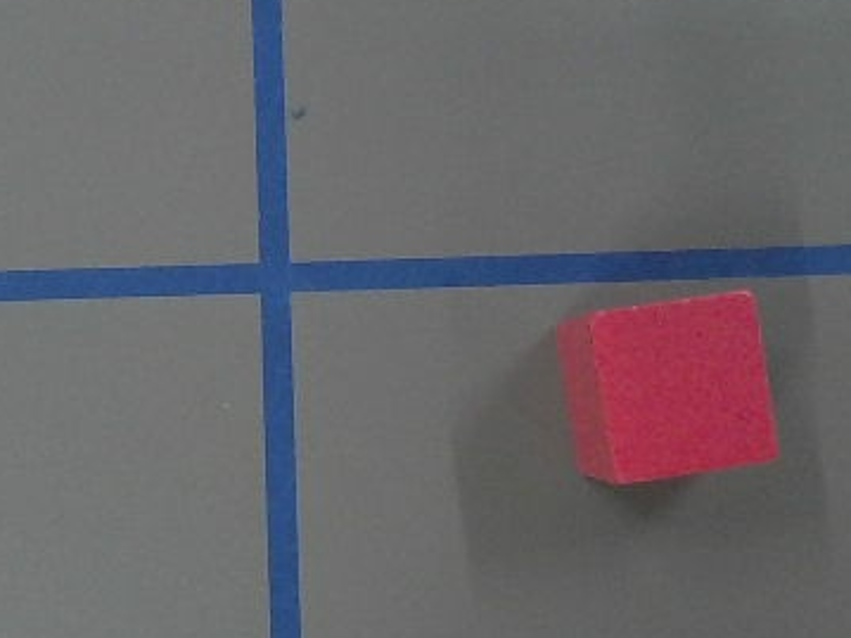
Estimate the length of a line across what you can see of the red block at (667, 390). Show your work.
Actual size ≈ 5.0 cm
Edges: (655, 305), (680, 474)
Apparent size = √((680 − 655)² + (474 − 305)²) = 171 px
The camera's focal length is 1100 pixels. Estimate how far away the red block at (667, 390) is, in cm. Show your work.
Distance = focal length × actual size ÷ apparent size = 1100 × 5.0 ÷ 171 = 32.2 cm
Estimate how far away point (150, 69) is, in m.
0.37
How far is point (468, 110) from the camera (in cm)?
37.3
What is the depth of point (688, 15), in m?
0.38
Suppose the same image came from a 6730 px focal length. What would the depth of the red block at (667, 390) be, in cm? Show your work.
Distance = focal length × actual size ÷ apparent size = 6730 × 5.0 ÷ 171 = 196.8 cm
